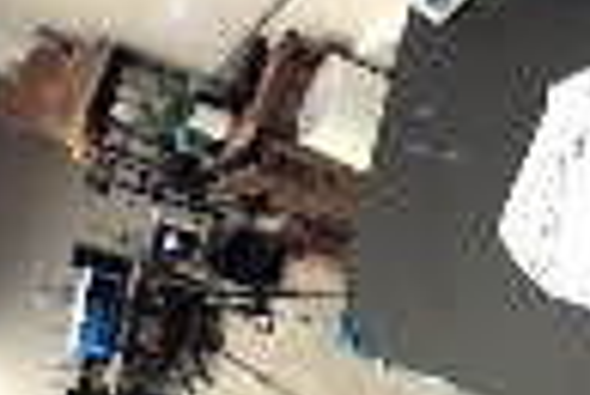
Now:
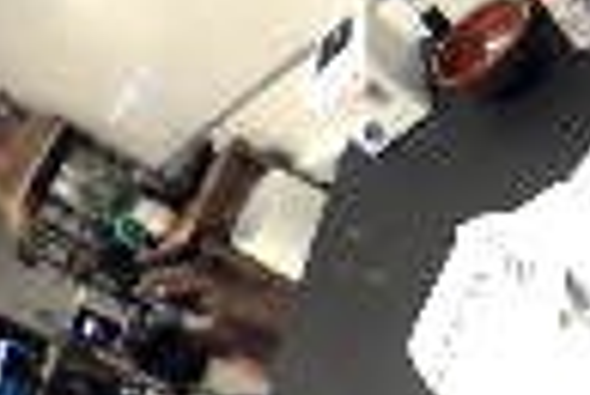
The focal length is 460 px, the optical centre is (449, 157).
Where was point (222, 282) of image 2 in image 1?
[289, 180]
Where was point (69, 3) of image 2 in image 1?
out of view
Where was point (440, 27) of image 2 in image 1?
out of view
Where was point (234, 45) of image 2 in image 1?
out of view
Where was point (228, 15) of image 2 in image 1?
out of view
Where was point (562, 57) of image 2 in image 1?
out of view
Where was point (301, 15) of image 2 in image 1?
out of view
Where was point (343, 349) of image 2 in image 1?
[423, 236]
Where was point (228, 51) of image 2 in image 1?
out of view
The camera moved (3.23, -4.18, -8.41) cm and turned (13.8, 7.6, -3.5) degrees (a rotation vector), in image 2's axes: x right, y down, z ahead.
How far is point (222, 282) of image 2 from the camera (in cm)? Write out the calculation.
Match in image 1: (289, 180)
Lens distortion: too large to triangulate
Estimated depth ~ 146.3 cm
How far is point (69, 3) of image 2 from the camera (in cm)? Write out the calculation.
Match in image 1: out of view, so can't triangulate
Estimated depth ~ 119.1 cm
